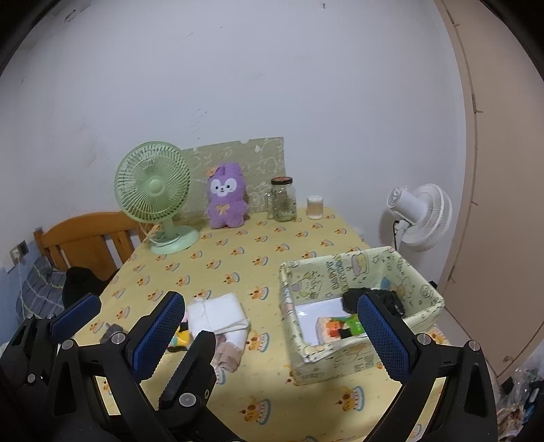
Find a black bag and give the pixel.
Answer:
(354, 299)

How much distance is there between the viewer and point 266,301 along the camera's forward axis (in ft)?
1.228

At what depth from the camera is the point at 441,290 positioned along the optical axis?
3.421 ft

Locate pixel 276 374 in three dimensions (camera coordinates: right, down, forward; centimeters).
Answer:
(0.9, 19.0, 23.8)

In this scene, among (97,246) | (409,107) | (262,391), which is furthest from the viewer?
(97,246)

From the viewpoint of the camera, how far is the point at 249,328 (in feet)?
1.037

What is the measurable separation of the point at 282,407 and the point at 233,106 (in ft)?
2.639

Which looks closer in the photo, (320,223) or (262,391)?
(262,391)

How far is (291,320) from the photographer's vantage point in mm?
210

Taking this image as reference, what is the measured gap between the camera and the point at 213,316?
0.952 ft

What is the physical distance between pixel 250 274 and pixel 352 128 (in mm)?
660

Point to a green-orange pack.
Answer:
(340, 328)

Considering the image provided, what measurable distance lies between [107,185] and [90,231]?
0.825ft

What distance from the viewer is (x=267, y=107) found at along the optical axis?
0.643 m

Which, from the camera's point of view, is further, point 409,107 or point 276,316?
point 409,107

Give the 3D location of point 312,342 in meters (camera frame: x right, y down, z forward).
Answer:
(0.061, 0.157, 0.271)

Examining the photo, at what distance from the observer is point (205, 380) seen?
73mm

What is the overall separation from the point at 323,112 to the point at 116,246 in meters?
1.037

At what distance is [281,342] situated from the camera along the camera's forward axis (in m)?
0.288
